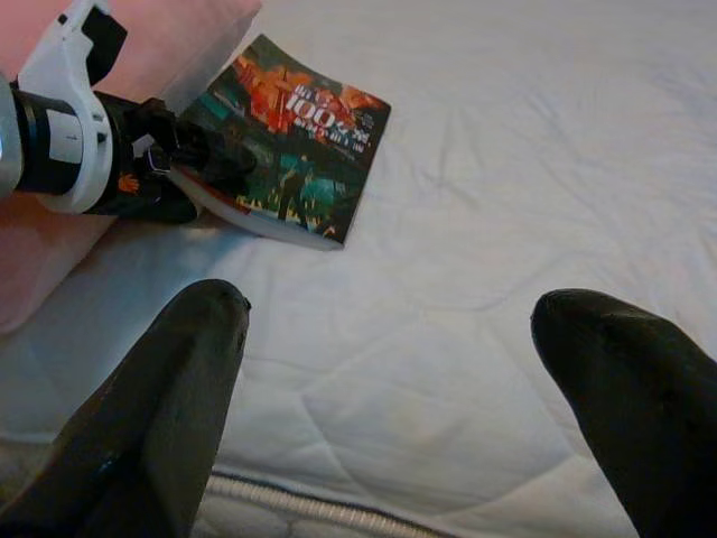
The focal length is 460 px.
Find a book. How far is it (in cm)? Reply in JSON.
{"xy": [312, 129], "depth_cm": 39.7}
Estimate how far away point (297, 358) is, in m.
0.29
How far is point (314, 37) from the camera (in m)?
0.62
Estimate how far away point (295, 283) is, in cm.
31.7
